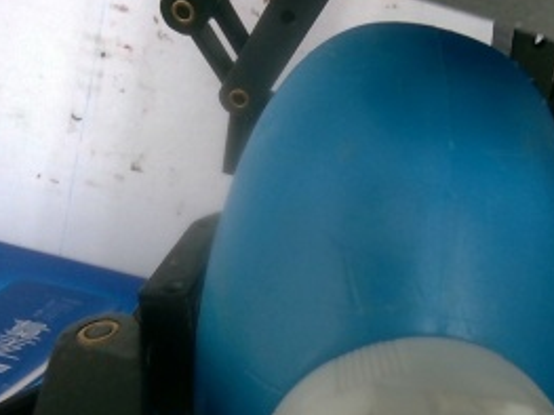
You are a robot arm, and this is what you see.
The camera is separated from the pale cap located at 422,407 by forty-seven millimetres.
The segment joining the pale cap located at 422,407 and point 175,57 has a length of three hundred three millimetres.
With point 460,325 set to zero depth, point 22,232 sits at two hundred ninety millimetres.
